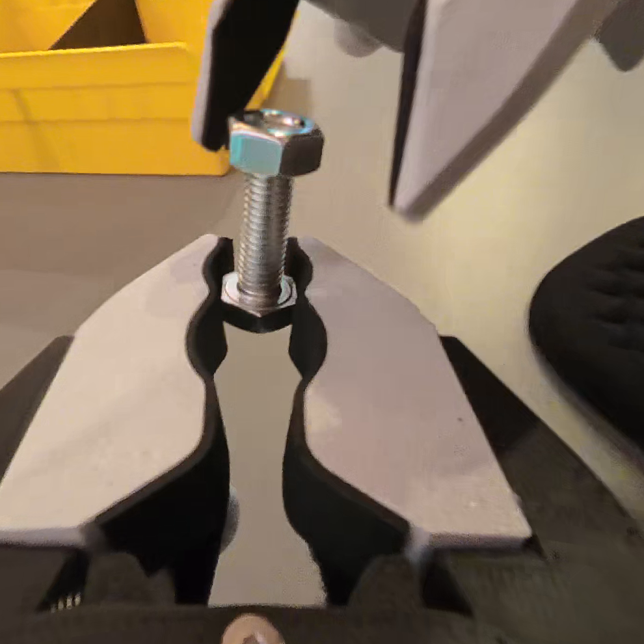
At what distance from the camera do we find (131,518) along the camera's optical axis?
0.210 ft

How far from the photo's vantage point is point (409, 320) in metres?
0.100

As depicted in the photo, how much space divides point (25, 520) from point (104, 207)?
1.093ft

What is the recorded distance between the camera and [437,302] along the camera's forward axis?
282mm

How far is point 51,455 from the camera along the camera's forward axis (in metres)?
0.069

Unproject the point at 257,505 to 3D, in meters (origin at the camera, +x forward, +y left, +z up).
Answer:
(0.226, 0.029, -0.077)

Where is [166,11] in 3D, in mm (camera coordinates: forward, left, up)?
(450, 143, 287)

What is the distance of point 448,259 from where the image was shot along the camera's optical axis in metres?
0.299

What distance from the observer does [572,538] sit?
68 mm

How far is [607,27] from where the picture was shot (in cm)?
8.8

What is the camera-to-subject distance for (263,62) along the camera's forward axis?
0.102 meters

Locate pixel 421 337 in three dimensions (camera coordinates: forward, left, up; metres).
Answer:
(0.096, -0.017, -0.002)

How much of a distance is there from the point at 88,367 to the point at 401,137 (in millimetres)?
60

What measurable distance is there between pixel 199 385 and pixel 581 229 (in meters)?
0.280

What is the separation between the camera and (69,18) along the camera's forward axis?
18.29 inches

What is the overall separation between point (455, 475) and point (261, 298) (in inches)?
2.07
